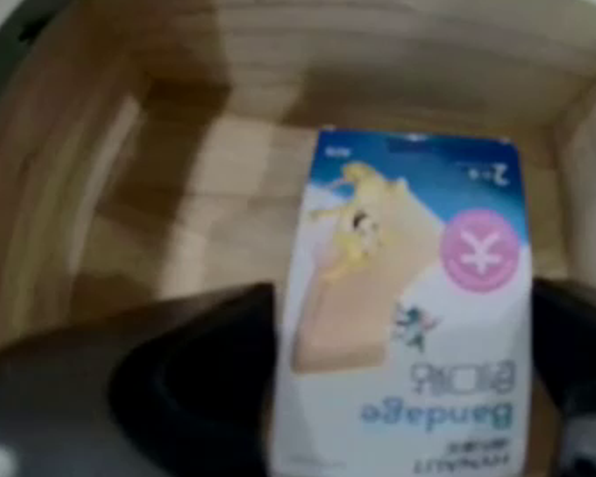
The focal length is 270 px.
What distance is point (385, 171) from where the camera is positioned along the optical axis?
0.092m

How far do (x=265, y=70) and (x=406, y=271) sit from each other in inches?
4.45

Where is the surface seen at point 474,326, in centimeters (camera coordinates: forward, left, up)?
(7.8, -5.5, -3.3)

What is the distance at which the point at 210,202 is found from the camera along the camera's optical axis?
0.131 m

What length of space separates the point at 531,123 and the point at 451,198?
3.01 inches

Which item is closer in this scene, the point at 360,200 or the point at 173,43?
the point at 360,200

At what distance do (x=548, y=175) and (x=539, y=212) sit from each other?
0.022m

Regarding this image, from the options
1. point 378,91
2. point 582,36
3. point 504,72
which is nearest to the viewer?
point 582,36

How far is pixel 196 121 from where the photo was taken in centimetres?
14.3

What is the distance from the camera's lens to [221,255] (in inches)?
4.95

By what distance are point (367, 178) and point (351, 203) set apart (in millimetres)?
11

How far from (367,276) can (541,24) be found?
112 millimetres

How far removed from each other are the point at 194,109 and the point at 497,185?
0.514ft

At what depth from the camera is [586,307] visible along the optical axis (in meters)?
0.048

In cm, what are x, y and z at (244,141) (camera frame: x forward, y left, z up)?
(13.3, 2.8, 4.6)

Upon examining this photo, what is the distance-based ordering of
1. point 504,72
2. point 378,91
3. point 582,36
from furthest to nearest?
point 378,91
point 504,72
point 582,36

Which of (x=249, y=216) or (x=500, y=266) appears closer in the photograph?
(x=500, y=266)

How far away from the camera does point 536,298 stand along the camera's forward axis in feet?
0.226

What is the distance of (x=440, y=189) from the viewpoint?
0.085 m

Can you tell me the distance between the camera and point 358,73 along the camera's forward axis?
10.4 centimetres

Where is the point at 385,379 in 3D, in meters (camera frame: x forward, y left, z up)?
(0.087, -0.025, -0.048)

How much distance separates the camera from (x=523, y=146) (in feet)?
0.310

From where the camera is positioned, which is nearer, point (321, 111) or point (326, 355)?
point (326, 355)
